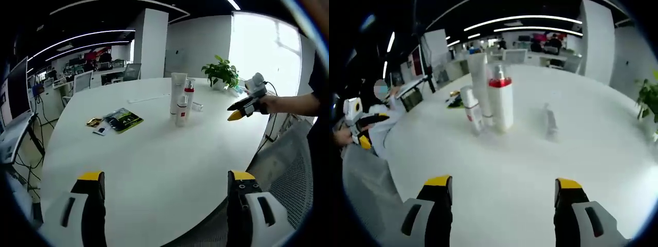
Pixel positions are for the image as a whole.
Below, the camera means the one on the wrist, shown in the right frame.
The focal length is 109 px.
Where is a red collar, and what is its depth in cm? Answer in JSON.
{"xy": [500, 83], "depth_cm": 18.7}
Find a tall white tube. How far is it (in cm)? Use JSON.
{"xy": [478, 85], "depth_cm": 21.9}
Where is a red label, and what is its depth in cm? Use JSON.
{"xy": [470, 117], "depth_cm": 24.1}
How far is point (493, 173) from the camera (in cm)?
19.4
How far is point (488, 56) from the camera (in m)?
2.18
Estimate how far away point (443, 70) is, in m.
3.33
